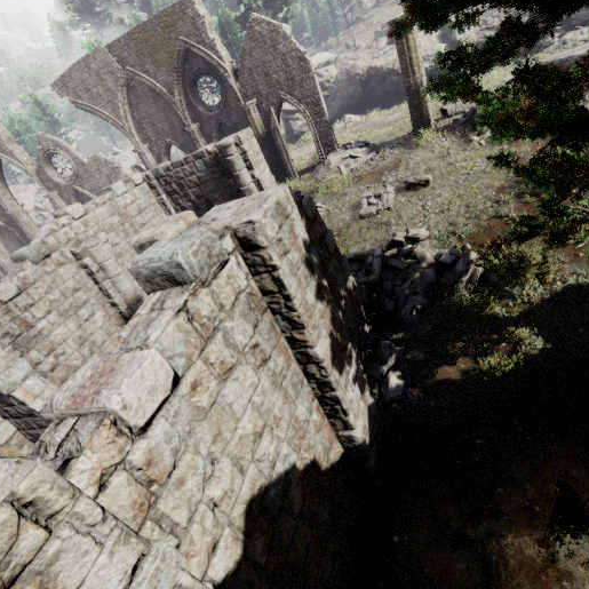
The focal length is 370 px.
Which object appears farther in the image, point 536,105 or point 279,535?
point 279,535

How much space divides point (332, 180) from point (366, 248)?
20.4ft

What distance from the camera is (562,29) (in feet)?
72.3

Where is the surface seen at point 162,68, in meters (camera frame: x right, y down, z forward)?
(-6.95, -12.09, 20.16)

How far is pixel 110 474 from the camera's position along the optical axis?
2.65m

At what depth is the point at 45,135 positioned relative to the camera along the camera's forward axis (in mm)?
24007

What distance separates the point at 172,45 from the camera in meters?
19.3

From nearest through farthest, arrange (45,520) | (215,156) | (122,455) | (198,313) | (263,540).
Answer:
(45,520), (122,455), (198,313), (263,540), (215,156)

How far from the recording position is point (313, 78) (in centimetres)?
1794

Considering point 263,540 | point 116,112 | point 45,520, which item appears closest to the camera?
point 45,520

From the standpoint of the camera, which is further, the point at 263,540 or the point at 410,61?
the point at 410,61

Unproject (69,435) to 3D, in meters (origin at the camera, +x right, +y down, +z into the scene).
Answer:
(-1.60, 1.01, 2.73)

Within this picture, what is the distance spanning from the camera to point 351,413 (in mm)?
6162

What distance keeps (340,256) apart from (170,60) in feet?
58.3

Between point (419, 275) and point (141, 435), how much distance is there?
8814 millimetres

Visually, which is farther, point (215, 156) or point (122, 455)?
point (215, 156)

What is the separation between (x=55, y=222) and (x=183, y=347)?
38.2 feet

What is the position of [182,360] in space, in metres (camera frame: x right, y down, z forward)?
(-1.01, 0.61, 3.43)

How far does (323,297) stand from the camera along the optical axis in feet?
19.0

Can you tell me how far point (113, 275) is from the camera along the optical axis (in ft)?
44.4

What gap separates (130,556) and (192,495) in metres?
1.06

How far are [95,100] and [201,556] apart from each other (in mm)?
25655

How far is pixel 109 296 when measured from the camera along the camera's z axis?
1364 cm
